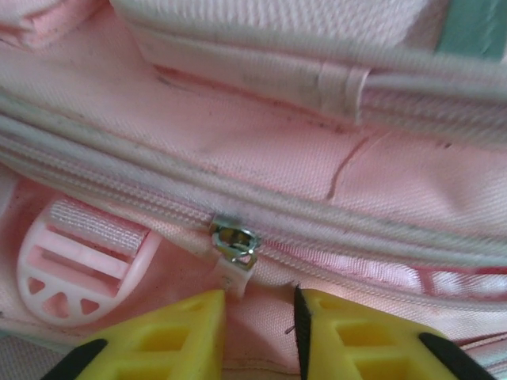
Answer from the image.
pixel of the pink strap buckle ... (x=72, y=265)
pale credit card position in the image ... no pale credit card in view
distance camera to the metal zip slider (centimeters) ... 8.4
